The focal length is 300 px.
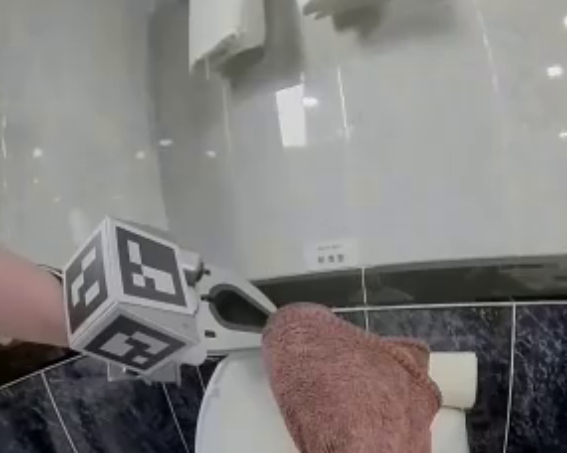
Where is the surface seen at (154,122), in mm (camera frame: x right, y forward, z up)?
(-305, 749, 257)

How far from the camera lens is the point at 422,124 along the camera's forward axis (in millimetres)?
423

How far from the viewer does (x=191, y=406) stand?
2.111 feet

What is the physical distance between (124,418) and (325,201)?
1.864 feet

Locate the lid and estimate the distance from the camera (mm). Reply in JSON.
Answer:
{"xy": [235, 420], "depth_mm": 348}

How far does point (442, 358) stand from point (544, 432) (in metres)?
0.229

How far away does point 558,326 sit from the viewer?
0.967 feet

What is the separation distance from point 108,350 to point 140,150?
0.632 m

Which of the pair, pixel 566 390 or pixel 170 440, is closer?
pixel 566 390

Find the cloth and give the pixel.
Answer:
(351, 420)

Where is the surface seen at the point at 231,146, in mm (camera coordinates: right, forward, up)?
(-99, 615, 155)

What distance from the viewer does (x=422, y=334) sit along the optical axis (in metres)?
0.403

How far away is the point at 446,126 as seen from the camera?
0.404 metres

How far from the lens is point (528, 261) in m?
0.328

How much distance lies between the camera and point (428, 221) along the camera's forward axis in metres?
0.411

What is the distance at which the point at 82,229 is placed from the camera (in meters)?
0.565

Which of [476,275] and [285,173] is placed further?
[285,173]

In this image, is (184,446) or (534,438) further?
(184,446)

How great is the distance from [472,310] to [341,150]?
0.319 meters
